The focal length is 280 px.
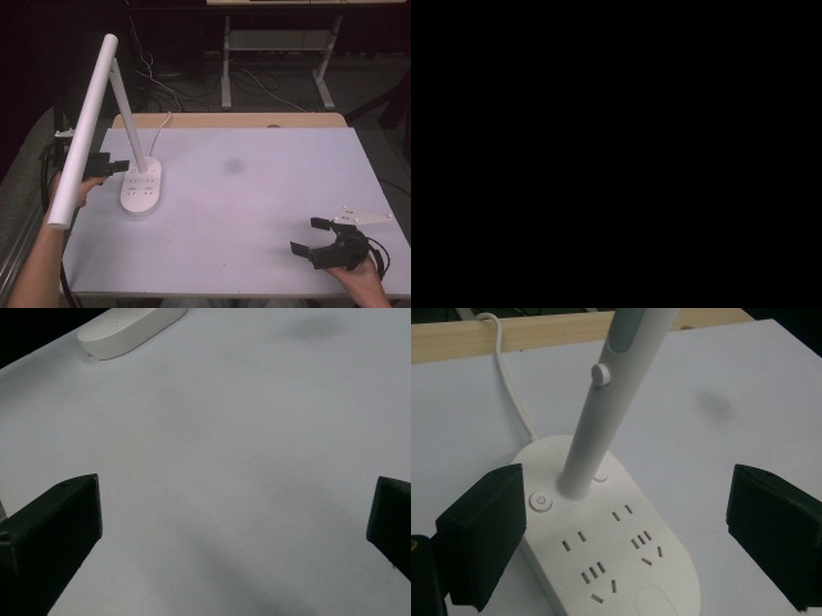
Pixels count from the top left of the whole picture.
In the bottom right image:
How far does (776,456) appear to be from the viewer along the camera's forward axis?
36.2 cm

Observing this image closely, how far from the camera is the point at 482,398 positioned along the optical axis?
0.866ft

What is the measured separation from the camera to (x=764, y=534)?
8.5 cm

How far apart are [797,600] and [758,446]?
1.047 feet

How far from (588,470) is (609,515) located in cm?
4.7

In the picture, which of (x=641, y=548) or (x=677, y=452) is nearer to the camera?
(x=641, y=548)

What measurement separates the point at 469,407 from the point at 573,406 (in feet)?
0.34

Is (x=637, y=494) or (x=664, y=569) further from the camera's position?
(x=637, y=494)

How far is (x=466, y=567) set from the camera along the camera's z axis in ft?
0.21

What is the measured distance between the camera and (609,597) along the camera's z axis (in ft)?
0.57

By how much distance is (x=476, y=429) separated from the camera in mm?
244

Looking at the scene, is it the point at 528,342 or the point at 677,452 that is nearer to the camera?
the point at 677,452

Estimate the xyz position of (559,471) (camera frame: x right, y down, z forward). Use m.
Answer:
(-0.044, 0.007, 0.213)

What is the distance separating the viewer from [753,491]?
0.09 m

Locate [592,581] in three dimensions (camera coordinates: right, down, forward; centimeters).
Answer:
(-1.5, 7.7, 17.7)

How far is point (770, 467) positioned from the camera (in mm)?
345

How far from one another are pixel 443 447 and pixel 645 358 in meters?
0.20
